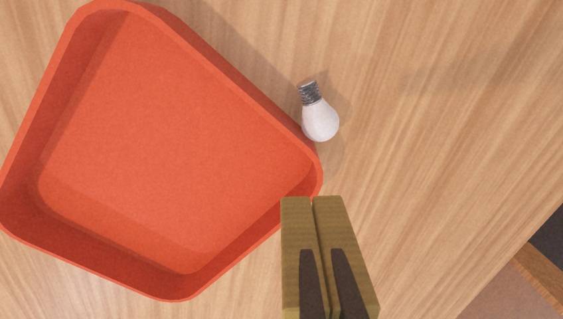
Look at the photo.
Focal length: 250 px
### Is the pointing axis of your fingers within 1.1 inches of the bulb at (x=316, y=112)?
yep

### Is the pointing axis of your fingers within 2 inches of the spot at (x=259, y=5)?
nope

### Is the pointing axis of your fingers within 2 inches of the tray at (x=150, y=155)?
nope

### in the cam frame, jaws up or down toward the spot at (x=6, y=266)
down

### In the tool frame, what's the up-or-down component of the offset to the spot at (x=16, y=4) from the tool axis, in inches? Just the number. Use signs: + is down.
-2.6

